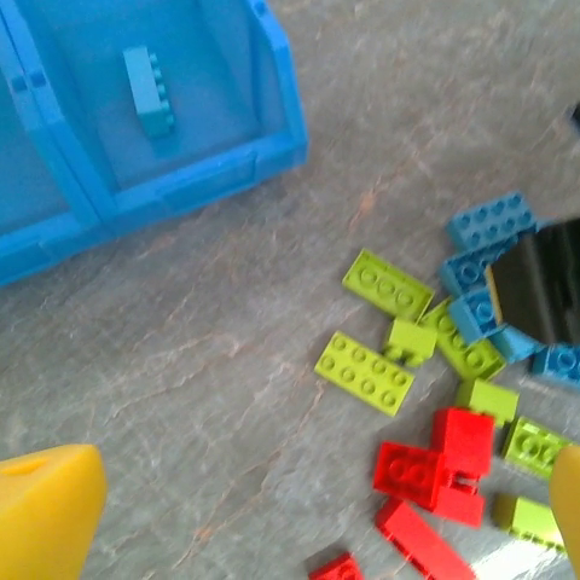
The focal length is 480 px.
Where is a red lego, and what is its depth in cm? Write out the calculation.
Location: (411, 474)
Edge pixels: (377, 462), (443, 484)
Size in pixels = √((443 - 377)² + (484 - 462)²) = 70 px
Real size ≈ 4.7 cm
Distance = focal length · real size / size in pixels = 480 · 4.7 / 70 = 32.2 cm
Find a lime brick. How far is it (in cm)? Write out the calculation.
Location: (354, 367)
Edge pixels: (325, 350), (404, 397)
Size in pixels = √((404 - 325)² + (397 - 350)²) = 92 px
Real size ≈ 6.3 cm
Distance = focal length · real size / size in pixels = 480 · 6.3 / 92 = 32.9 cm
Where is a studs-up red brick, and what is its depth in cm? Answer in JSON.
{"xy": [346, 562], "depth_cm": 29.4}
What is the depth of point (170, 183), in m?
0.322
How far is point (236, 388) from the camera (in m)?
0.339
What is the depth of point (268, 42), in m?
0.298
